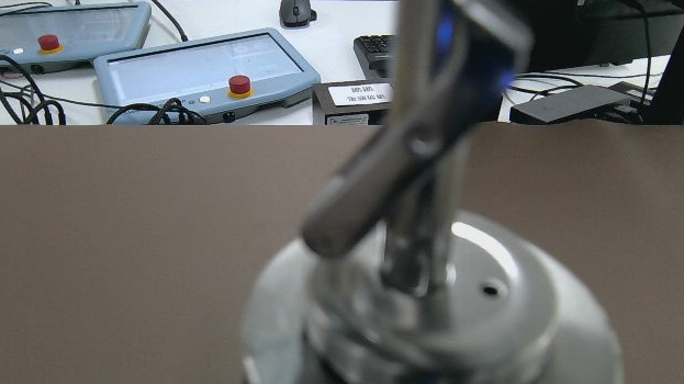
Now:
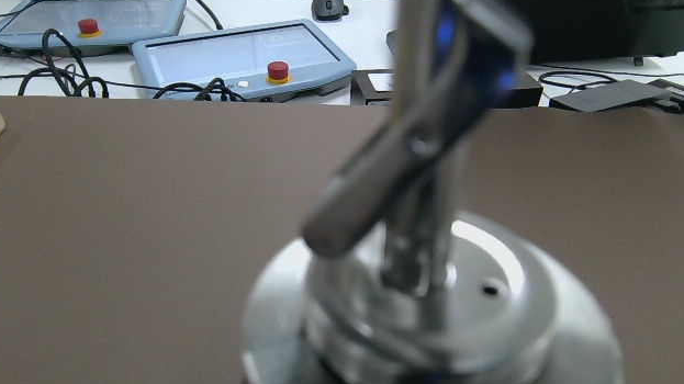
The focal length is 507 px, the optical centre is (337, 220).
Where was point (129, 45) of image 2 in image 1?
[90, 60]
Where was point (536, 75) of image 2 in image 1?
hidden
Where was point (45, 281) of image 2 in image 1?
out of view
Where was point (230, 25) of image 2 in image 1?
[195, 36]
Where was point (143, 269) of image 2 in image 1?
[83, 310]
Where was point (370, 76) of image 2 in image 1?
[331, 89]
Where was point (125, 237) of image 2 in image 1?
[68, 276]
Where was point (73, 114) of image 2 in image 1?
[22, 143]
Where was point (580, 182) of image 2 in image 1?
[529, 201]
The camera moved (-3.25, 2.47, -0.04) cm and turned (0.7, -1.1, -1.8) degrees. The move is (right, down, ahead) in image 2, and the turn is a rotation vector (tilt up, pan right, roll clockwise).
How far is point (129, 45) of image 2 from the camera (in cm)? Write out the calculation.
In image 1: (90, 60)
Lens distortion: small
Without the rotation = (90, 60) rotated by (-0.7, 1.1, 1.8) degrees = (108, 61)
Parallax in x = 108 − 129 = -21 px
Pixels from centre = 108 − 337 = -229 px
Depth = (focal length × move right − pixels from centre × move ahead) ÷ parallax = (507 × (-3.25) − (-229) × (-0.04)) ÷ (-21) = (-1647.75 − 9.16) ÷ (-21) = -1656.91 ÷ (-21) = 78.9 cm
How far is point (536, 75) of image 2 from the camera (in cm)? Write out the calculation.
In image 1: hidden, so can't triangulate
Depth ≈ 77.5 cm
